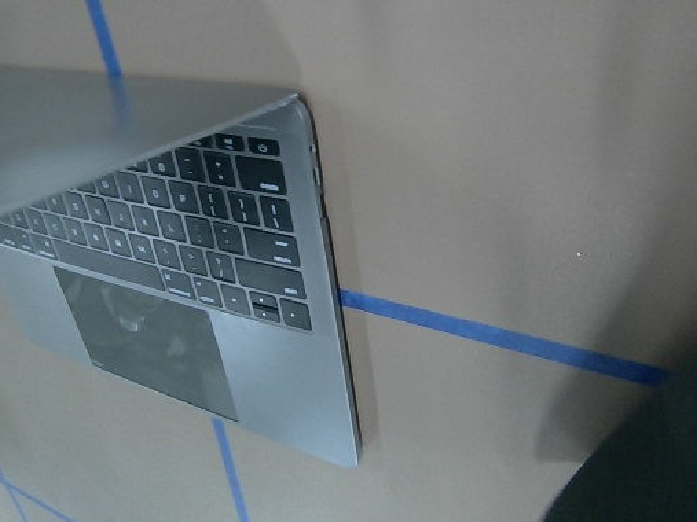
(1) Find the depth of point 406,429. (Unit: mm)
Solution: Roughly 345 mm.
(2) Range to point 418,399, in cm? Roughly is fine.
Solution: About 33 cm.
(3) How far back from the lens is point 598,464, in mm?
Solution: It's roughly 257 mm from the lens.
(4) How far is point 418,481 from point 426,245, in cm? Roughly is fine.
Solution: Estimated: 16 cm.
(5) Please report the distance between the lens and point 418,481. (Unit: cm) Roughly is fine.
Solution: It's 36 cm away.
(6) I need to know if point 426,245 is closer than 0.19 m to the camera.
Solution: no
